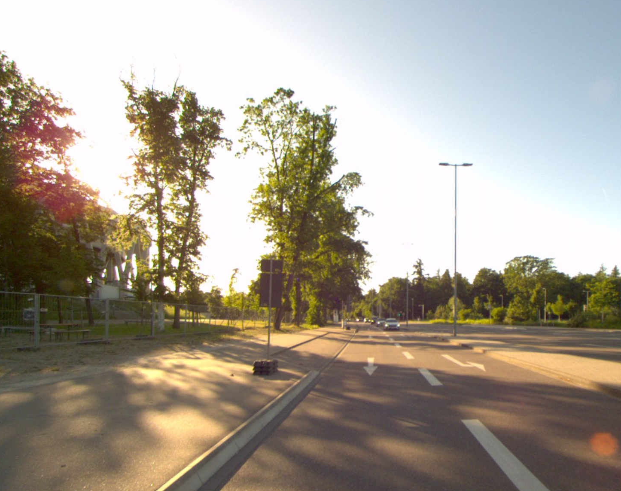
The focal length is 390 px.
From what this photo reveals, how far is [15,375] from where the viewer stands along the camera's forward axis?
416 inches

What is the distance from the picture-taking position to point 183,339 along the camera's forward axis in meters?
23.5

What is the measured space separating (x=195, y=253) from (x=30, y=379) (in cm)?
2588

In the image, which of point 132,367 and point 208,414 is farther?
point 132,367

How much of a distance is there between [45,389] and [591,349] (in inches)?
738

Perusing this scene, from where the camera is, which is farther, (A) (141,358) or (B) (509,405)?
(A) (141,358)

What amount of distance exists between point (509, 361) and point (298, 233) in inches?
1002

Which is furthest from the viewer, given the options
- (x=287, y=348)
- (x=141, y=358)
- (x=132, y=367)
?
(x=287, y=348)

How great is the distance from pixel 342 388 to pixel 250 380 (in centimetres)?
234

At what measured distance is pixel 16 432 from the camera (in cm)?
556

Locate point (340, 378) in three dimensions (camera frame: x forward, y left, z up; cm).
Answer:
(1067, -86, -374)

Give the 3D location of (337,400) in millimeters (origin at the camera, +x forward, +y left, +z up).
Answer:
(7702, -557, -3176)

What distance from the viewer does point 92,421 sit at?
6064 millimetres

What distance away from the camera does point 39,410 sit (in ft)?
22.3

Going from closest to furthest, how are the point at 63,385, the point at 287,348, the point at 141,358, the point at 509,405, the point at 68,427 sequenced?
the point at 68,427 < the point at 509,405 < the point at 63,385 < the point at 141,358 < the point at 287,348

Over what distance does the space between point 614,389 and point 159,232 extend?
100 ft

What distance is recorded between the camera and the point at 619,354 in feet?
41.9

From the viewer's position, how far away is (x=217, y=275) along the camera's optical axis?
32.0 m

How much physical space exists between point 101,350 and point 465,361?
550 inches

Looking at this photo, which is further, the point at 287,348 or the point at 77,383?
the point at 287,348

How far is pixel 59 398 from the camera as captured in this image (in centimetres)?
780

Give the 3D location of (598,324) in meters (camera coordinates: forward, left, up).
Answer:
(36.68, -30.92, -7.94)

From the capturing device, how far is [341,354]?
18.0 meters
